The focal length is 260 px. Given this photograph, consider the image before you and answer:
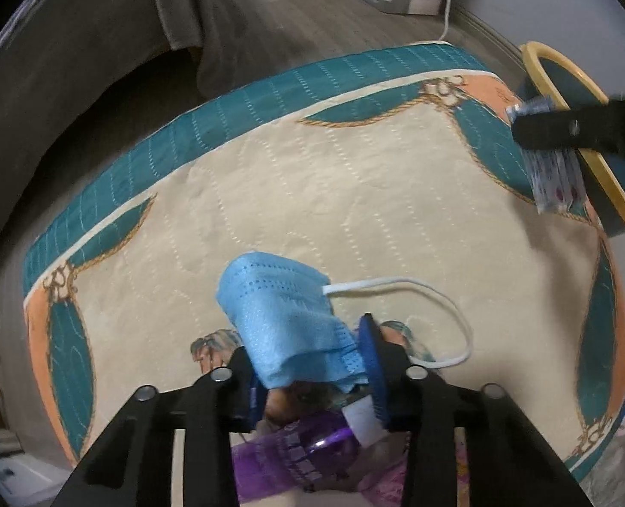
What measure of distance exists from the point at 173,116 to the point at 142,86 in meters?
0.27

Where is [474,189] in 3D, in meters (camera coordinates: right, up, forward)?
(0.097, 0.039, 0.134)

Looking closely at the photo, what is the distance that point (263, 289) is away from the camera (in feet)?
0.30

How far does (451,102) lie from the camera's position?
0.481 ft

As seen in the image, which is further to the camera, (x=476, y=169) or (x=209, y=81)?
(x=209, y=81)

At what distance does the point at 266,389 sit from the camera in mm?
83

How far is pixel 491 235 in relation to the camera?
0.416ft

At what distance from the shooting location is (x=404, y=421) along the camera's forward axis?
0.206 feet

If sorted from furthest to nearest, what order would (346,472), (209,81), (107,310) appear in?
(209,81), (107,310), (346,472)

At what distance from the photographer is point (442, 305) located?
122 mm

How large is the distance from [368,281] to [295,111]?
0.365 ft

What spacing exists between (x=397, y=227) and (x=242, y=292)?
8.6 cm

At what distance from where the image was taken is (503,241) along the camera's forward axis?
12.5 cm

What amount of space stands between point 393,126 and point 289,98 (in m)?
0.07

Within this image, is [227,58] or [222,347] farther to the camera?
[227,58]

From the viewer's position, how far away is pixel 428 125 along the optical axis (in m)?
0.14

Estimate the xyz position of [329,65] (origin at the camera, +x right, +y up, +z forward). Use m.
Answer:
(0.011, 0.134, 0.153)

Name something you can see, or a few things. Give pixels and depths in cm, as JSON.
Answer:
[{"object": "purple bottle", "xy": [295, 456], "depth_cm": 8.5}, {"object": "rug", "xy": [321, 182], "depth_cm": 14.1}]
